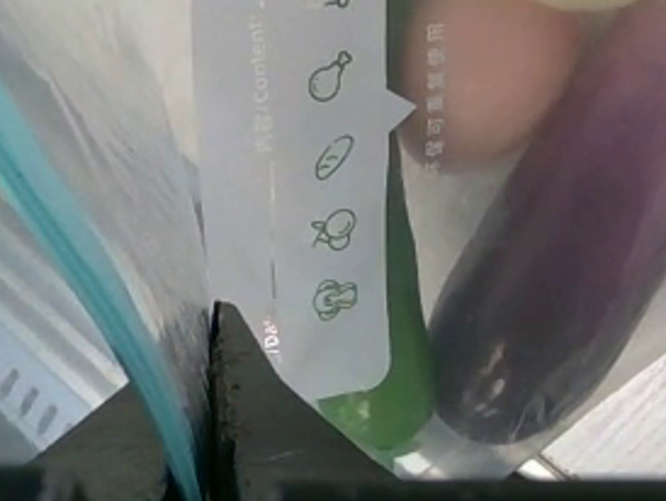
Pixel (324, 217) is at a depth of 0.189 m.
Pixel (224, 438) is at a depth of 0.092 m.
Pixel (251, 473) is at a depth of 0.081 m.
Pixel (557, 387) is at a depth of 0.285 m.
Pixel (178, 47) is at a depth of 0.304 m.
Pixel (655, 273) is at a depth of 0.268 m.
